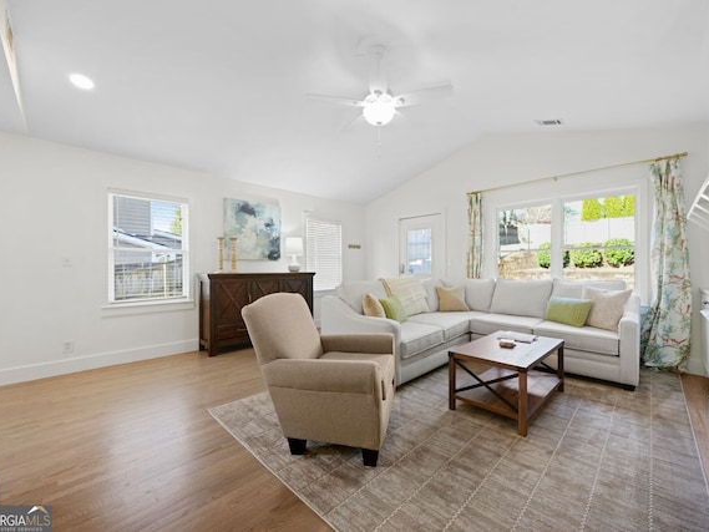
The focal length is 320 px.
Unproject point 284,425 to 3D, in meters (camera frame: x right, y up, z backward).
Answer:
(-0.41, -0.95, -1.91)

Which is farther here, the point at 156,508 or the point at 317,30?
the point at 317,30

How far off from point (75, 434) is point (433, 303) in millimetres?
3620

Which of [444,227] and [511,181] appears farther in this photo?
[444,227]

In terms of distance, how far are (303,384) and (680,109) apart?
13.4 ft

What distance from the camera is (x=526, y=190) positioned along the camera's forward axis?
4313 millimetres

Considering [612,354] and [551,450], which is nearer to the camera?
[551,450]

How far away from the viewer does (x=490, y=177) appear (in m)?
4.64

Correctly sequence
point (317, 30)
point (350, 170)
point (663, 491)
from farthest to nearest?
1. point (350, 170)
2. point (317, 30)
3. point (663, 491)

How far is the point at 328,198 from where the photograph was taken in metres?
5.80

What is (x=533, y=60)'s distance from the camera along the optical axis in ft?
7.97

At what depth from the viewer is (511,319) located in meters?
3.59

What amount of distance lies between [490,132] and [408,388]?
3737 millimetres

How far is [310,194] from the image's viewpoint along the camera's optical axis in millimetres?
5512

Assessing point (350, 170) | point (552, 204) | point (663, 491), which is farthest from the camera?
point (350, 170)

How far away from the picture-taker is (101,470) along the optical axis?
1849mm

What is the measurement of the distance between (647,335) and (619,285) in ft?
1.96

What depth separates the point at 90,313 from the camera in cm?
363

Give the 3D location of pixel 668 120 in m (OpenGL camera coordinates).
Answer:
(3.22, 1.49, -3.04)

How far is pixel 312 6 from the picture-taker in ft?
7.02

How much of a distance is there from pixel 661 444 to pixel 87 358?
201 inches

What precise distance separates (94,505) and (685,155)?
17.9 feet

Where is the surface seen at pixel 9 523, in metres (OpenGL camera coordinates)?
(-1.35, -1.01, -1.31)
